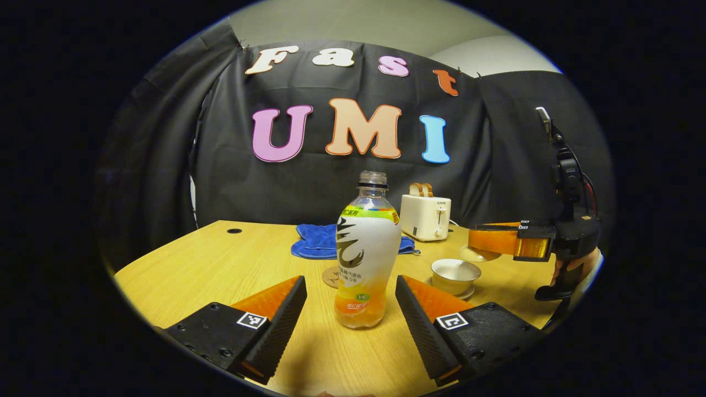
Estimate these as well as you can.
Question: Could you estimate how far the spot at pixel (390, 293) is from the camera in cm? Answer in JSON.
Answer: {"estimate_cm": 27.6}

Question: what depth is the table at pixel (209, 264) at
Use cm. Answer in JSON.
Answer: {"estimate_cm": 28.2}

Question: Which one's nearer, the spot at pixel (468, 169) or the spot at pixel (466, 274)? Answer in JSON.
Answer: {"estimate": "spot at pixel (466, 274)"}

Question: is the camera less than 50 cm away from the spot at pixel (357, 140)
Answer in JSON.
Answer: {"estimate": false}

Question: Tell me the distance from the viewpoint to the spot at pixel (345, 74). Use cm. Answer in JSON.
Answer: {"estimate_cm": 68.6}

